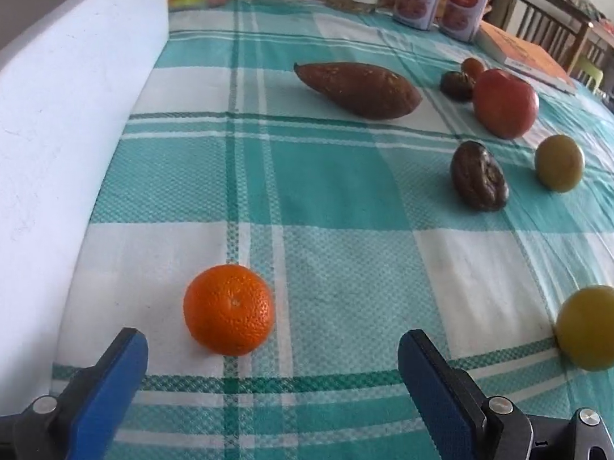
### Which side of the image centre is crowded by the red apple, right or left?
a: right b: left
a

### To push the mandarin at (229, 310) toward the sweet potato, should I put my hand on the left or right side of the mandarin at (229, 310), as seen from the camera?
a: left b: right
a

### Is it false that the dark wrinkled fruit at (478, 182) sits left of the photo's centre?
a: yes b: no
a

### If something were placed exactly halfway between the mandarin at (229, 310) and the red apple, would it appear to the left of the mandarin at (229, 310)?
a: yes b: no
b

### If a push sent the dark wrinkled fruit at (478, 182) sliding away from the sweet potato, which direction would it head from the camera's viewpoint, left or right?
a: left b: right
b

### Would the mandarin at (229, 310) need a longer hook than the red apple to pull it in to the camera?
a: yes b: no
b

